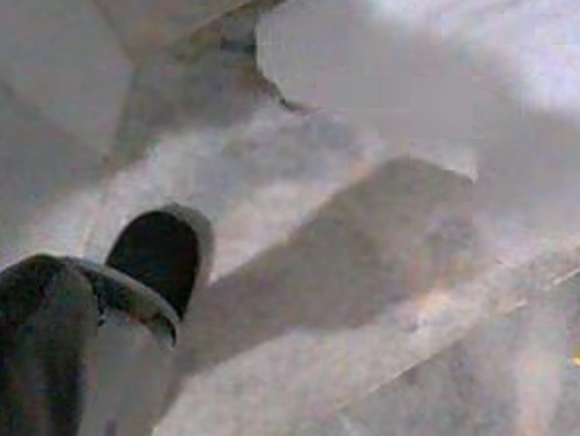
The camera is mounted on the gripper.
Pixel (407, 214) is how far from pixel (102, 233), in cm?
23.9 centimeters
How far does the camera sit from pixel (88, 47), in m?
0.602 meters
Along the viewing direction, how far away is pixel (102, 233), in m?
0.606 meters
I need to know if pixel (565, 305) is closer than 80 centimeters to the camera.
yep
